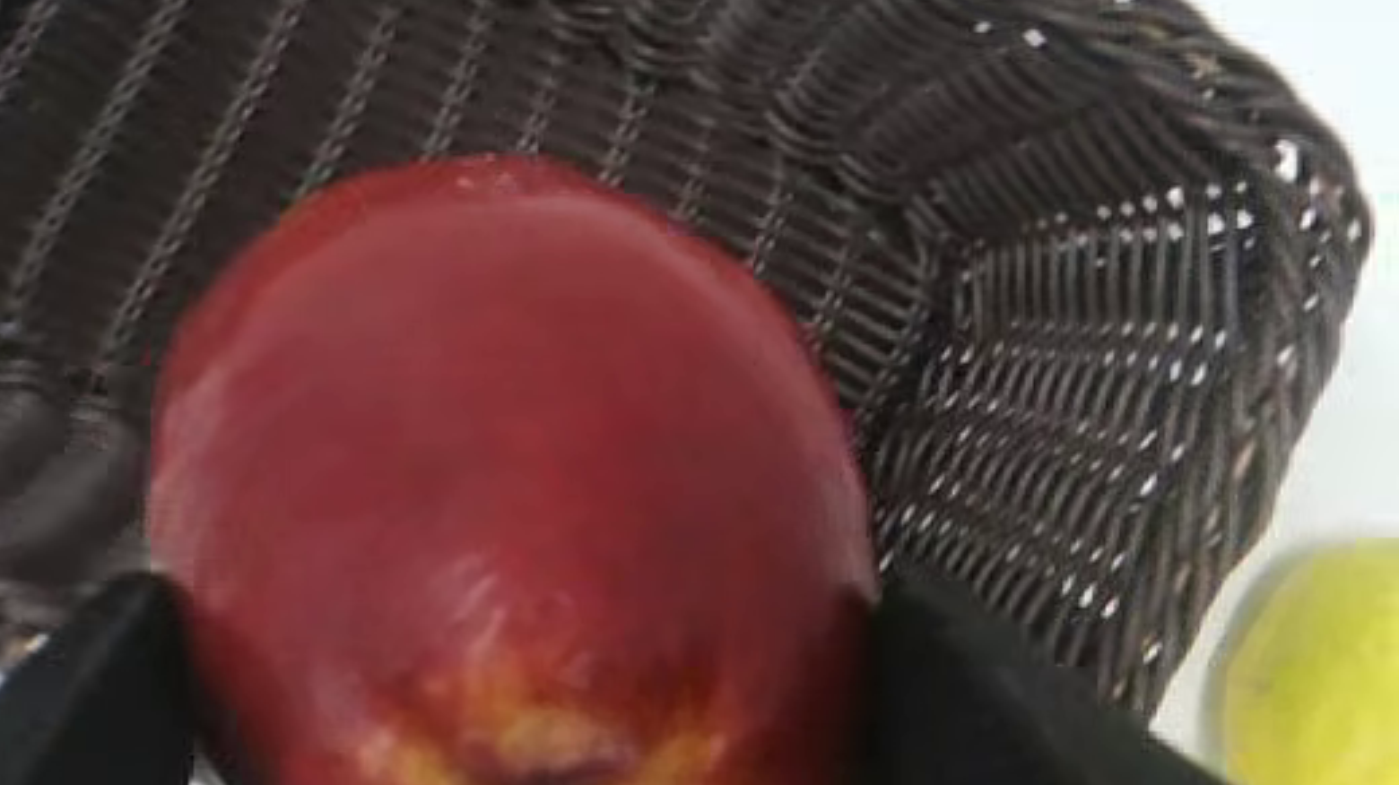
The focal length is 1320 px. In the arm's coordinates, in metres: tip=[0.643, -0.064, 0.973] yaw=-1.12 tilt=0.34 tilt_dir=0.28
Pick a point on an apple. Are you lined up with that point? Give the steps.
Apple: at (512, 533)
Where the gripper would land: (531, 679)
Offset right in the image ≈ -0.003 m
Offset up in the image ≈ 0.018 m
Image right, in the arm's axes = (cos(yaw), sin(yaw)) = (cos(-1.12), sin(-1.12)) = (0.436, -0.900)
Image up, in the arm's axes = (-sin(yaw), cos(yaw)) = (0.900, 0.436)
Move = offset right × image right + offset up × image up = -0.003 × (0.436, -0.900) + 0.018 × (0.900, 0.436) = (0.015, 0.011) m
Target = tip + move = (0.643, -0.064) + (0.015, 0.011) = (0.658, -0.053) m
Distance to move = √(0.015² + 0.011²) = 0.019 m
Lined up (within 0.02 m)? 0.019 < 0.02, so yes
